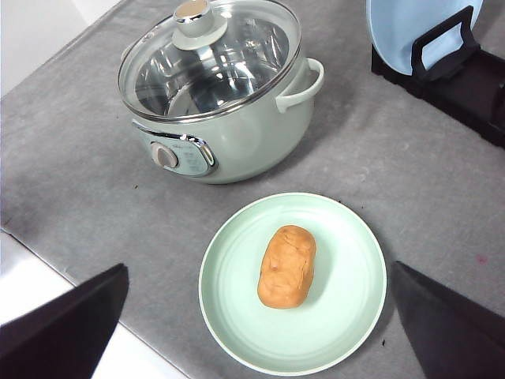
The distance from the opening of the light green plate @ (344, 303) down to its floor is 20 mm.
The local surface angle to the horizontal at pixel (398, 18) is 73°.
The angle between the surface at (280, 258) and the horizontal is 1°.
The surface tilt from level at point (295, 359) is 27°.
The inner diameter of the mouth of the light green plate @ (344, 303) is 184 mm.
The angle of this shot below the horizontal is 53°.
